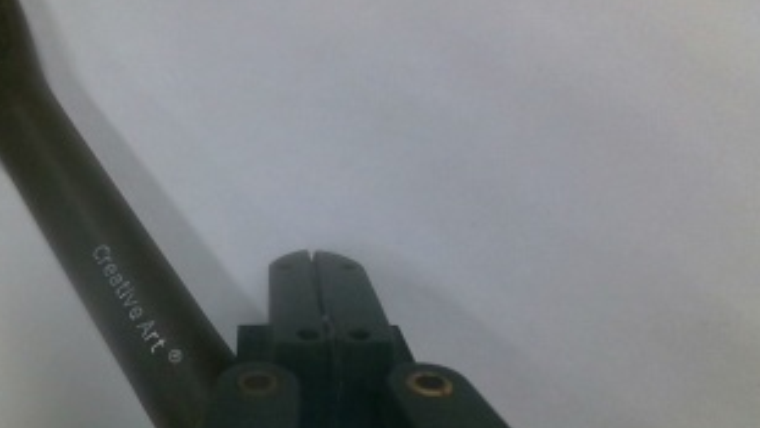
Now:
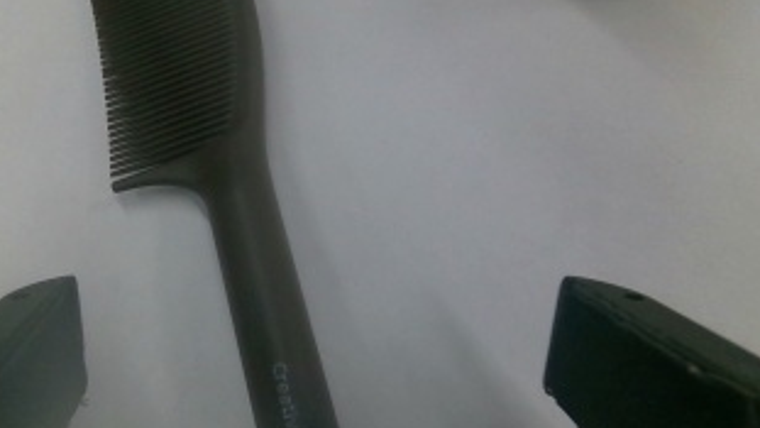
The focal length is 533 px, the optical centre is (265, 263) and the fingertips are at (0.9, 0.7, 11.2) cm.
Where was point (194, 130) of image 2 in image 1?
out of view
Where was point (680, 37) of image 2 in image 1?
out of view
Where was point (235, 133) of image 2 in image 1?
[2, 58]
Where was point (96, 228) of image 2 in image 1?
out of view
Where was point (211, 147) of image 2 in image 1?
out of view
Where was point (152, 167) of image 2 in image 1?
out of view
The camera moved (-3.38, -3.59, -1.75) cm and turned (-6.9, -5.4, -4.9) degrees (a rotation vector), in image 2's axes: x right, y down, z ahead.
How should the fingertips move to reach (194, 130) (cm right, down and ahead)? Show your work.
Same point in image 1: out of view, so can't triangulate
Estimated depth ≈ 15.1 cm
Right of the camera = (x - centre x) * depth / focal length = (194 - 265) * 15.1 / 533 = -2.0 cm
Down from the camera = (y - centre y) * depth / focal length = (130 - 263) * 15.1 / 533 = -3.8 cm
From the fingertips = (right, down, depth) - fingertips = (-2.0, -3.8, 15.1) - (0.9, 0.7, 11.2) = (-2.9, -4.5, 3.9) cm
Would the fingertips close on that exact spot? no
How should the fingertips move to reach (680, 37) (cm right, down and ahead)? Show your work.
Same point in image 1: out of view, so can't triangulate
Estimated depth ≈ 14.4 cm
Right of the camera = (x - centre x) * depth / focal length = (680 - 265) * 14.4 / 533 = 11.2 cm
Down from the camera = (y - centre y) * depth / focal length = (37 - 263) * 14.4 / 533 = -6.1 cm
From the fingertips = (right, down, depth) - fingertips = (11.2, -6.1, 14.4) - (0.9, 0.7, 11.2) = (10.3, -6.8, 3.2) cm
Would the fingertips close on that exact spot? no
